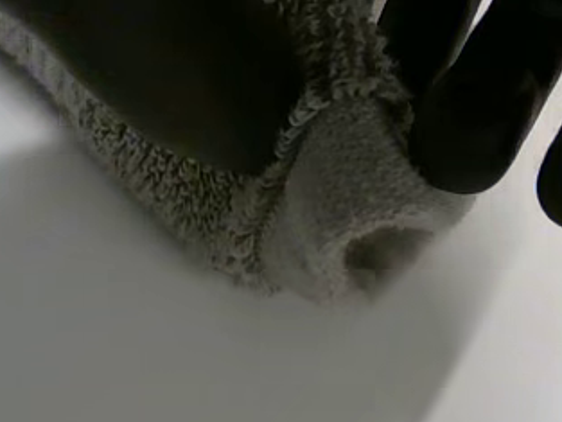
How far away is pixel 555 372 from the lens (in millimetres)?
181

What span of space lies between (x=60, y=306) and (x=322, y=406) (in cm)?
5.3

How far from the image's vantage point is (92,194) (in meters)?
0.141

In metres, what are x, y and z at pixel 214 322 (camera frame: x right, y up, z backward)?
(-0.013, -0.022, -0.139)

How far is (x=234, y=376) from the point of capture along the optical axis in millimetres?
136

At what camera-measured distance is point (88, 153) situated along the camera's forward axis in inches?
5.64

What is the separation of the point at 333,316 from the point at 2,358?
0.066 metres

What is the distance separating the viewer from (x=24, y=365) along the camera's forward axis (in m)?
0.120

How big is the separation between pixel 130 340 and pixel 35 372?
0.017 m

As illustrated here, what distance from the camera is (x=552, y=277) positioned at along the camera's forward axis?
0.202 meters

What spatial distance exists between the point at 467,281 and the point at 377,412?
0.050m

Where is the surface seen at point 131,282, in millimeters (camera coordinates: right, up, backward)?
(-27, -14, -136)

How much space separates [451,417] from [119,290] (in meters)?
0.078

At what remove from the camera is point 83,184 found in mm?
141

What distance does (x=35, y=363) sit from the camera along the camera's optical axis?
0.121 meters

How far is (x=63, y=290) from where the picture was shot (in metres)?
0.129

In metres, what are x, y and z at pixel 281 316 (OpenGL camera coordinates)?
(0.000, -0.022, -0.148)
